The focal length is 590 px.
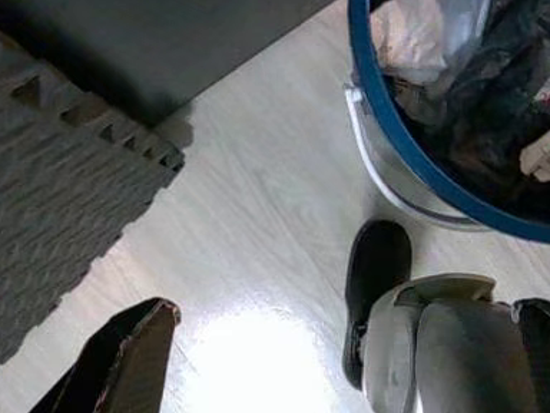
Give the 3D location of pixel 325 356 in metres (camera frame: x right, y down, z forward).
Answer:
(0.056, 0.165, 0.636)

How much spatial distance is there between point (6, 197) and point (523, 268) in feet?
1.62

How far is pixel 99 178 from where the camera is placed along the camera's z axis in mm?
463

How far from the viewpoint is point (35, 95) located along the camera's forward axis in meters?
0.30

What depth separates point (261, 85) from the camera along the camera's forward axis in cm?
63.1

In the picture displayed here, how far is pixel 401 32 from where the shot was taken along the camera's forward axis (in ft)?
1.60

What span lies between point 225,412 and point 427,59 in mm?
430

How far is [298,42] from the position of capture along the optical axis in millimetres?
630

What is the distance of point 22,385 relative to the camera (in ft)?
2.18

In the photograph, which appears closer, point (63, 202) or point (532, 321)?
point (532, 321)

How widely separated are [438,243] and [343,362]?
16.5 centimetres

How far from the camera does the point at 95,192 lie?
49.2cm

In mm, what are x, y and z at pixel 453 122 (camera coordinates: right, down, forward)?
(151, -71, 491)

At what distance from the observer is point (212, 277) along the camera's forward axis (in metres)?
0.64

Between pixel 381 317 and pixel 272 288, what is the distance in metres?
0.29

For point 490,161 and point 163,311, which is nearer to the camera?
point 163,311

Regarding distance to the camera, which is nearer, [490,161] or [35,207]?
[35,207]

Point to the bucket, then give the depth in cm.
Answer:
(517,194), 48.4 cm
